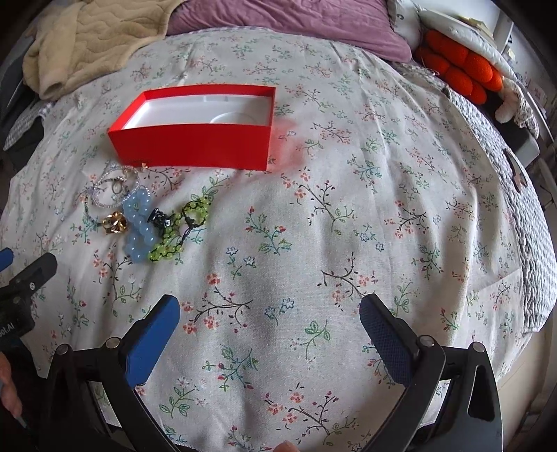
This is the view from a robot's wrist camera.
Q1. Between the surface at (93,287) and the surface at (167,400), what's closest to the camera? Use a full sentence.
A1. Comparing the surface at (93,287) with the surface at (167,400), the nearer to the camera is the surface at (167,400).

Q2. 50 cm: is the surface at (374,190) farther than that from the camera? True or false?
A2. False

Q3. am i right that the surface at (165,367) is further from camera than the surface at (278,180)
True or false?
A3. False

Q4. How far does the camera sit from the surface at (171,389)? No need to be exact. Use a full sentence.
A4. The range from the camera to the surface at (171,389) is 12 cm.

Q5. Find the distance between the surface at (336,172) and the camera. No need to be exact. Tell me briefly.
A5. The surface at (336,172) is at a depth of 22 cm.

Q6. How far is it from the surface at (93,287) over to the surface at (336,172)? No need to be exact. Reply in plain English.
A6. Straight-line distance, the surface at (93,287) to the surface at (336,172): 28 cm.

